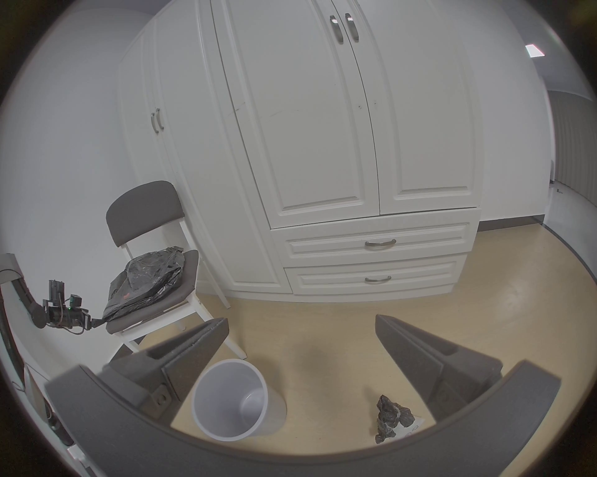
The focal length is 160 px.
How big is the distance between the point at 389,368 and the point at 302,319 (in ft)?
1.43

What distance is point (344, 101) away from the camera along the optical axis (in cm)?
35.6

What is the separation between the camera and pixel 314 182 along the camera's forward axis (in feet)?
1.62

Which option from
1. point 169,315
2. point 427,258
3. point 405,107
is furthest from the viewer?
point 427,258

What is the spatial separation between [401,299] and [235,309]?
902 millimetres

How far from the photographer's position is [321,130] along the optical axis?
411 millimetres

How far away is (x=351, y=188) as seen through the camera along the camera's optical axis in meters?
0.48

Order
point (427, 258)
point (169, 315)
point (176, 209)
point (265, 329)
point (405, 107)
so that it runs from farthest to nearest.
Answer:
point (265, 329) → point (176, 209) → point (427, 258) → point (169, 315) → point (405, 107)

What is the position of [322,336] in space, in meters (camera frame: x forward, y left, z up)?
(0.623, -0.104, -0.419)

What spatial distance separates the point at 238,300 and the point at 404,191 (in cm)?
102.2

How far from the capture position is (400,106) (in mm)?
322

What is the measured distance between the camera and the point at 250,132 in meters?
0.45

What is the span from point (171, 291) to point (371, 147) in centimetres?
73.6

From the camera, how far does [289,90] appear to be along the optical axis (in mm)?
365

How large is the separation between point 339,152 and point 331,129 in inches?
2.89

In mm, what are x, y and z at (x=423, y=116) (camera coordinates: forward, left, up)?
(317, -356, 349)

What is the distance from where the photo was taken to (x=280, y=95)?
0.38 metres

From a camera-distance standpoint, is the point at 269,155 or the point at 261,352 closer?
the point at 269,155

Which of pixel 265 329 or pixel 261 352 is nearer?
pixel 261 352

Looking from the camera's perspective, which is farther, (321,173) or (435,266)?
(435,266)

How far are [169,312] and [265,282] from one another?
0.46m

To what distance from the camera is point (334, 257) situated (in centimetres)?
60.5

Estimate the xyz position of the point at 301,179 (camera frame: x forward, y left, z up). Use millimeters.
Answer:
(501, -10, 191)
